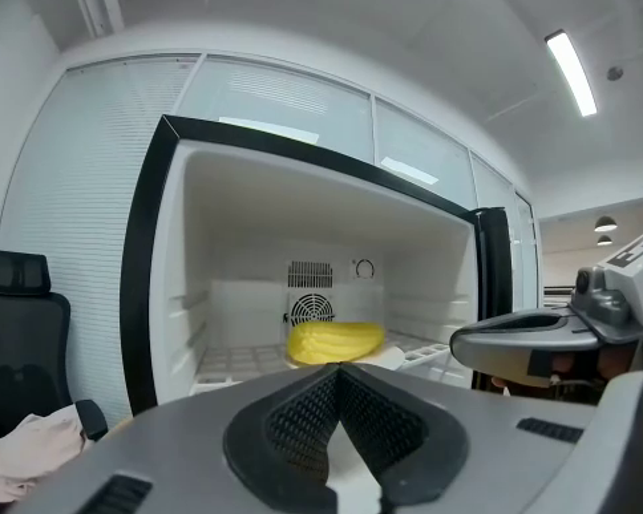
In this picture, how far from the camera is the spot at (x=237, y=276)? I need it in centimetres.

31.4

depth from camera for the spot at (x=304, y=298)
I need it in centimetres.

35.5

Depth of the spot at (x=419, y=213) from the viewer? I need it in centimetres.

21.9

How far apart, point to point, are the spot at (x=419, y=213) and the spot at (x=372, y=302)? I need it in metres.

0.248

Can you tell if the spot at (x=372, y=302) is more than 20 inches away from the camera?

no

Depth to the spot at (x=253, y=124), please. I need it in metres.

0.831

